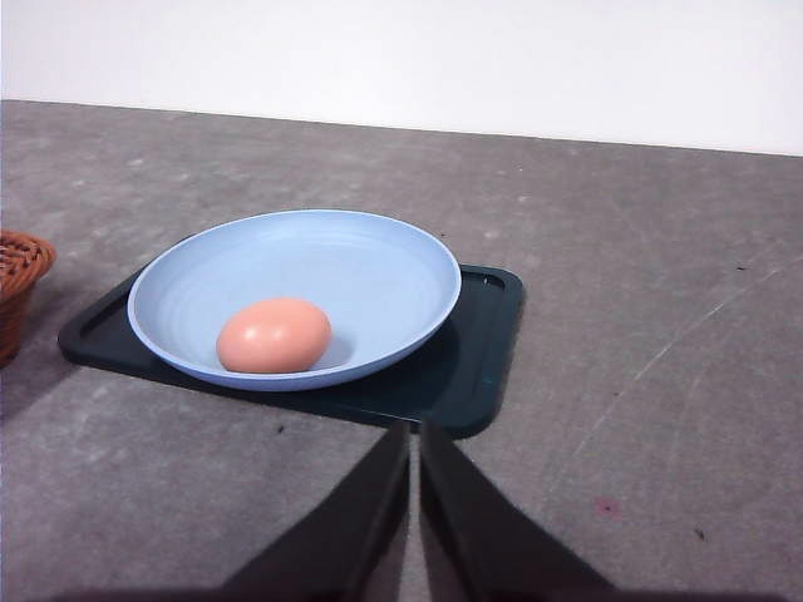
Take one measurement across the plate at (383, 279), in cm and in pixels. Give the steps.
Physical span ≈ 18.8 cm
Edge pixels: (128, 314), (460, 286)
Span in pixels = √((460 − 128)² + (314 − 286)²) = 333 px
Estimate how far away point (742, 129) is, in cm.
63.6
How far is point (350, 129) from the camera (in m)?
0.731
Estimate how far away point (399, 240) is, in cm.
41.0
